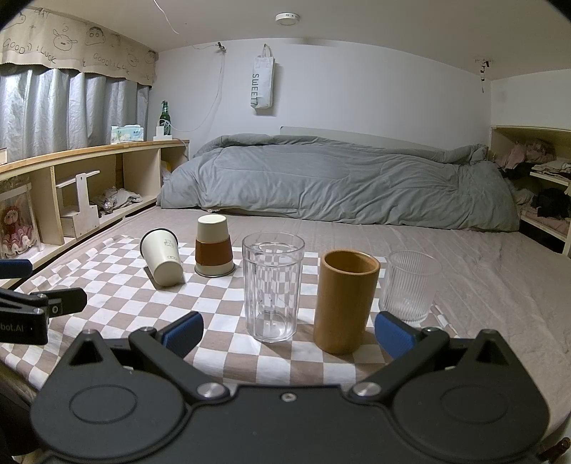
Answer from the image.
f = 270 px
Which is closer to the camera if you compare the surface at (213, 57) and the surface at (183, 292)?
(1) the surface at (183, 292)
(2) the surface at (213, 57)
(1)
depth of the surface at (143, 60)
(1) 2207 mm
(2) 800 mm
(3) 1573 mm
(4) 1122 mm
(4)
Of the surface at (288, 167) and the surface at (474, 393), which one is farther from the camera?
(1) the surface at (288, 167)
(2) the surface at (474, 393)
(1)
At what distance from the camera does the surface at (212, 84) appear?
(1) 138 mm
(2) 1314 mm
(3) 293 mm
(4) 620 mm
(2)
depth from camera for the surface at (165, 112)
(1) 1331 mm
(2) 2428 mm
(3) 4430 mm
(1)
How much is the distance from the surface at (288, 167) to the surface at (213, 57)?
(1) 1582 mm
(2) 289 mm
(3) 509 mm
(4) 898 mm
(4)
